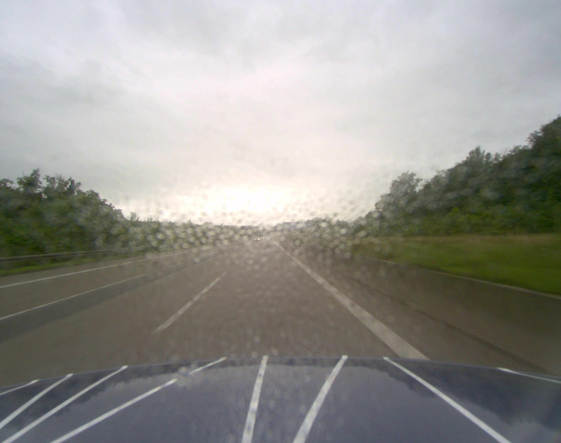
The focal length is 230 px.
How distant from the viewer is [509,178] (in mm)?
45005

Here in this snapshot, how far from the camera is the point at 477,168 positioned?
55002 millimetres

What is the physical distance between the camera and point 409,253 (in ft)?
24.7

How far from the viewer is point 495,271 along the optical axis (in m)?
3.97

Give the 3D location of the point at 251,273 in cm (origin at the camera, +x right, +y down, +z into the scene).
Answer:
(-137, 239, 1052)

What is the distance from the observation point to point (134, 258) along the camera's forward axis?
1992cm

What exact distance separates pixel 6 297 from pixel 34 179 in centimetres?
7147

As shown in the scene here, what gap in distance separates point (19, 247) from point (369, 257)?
23779mm

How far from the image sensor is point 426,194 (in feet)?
209

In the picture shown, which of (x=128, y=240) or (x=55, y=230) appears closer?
(x=55, y=230)

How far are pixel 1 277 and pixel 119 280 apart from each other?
246 inches

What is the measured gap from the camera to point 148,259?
18353mm

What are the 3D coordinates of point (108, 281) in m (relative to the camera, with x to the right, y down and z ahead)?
(-6.93, 2.43, 8.81)

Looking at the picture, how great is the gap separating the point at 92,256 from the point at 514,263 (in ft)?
72.9

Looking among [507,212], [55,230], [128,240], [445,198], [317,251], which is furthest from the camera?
[445,198]

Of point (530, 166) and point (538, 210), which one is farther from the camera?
point (530, 166)

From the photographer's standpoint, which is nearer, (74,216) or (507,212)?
(74,216)

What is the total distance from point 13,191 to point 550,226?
94458mm

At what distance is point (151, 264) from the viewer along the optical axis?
1431cm

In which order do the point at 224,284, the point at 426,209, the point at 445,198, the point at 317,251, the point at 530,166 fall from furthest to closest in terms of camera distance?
the point at 426,209
the point at 445,198
the point at 530,166
the point at 317,251
the point at 224,284

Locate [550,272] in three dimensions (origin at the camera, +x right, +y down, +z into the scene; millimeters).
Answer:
(3569, 693, 3324)

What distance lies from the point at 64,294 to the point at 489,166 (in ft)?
209

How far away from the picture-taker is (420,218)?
60.3 meters
